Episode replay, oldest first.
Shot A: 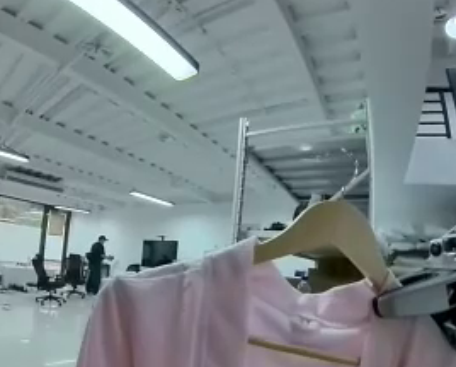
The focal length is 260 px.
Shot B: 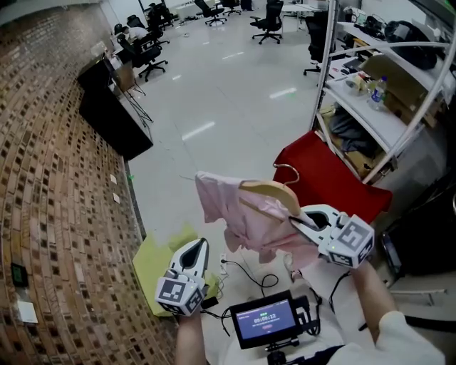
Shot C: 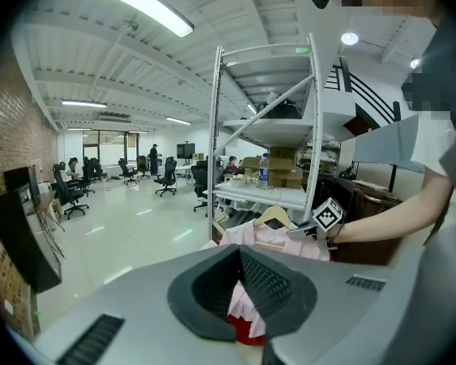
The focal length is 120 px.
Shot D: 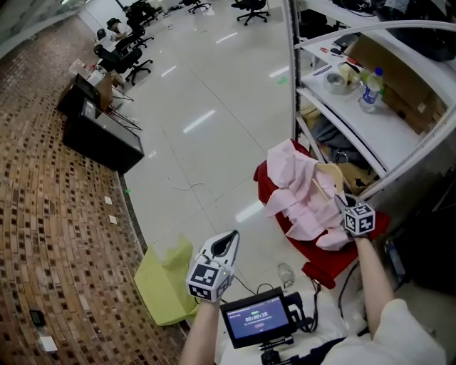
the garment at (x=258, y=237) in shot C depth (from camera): 51 cm.
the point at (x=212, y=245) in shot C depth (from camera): 85 cm.
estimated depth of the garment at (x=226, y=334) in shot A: 21 cm.
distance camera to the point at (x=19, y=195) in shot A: 520 cm.
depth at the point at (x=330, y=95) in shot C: 234 cm.
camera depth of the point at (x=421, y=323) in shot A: 23 cm.
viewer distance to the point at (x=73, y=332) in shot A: 356 cm.
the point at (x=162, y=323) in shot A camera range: 21 cm.
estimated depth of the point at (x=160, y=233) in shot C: 221 cm.
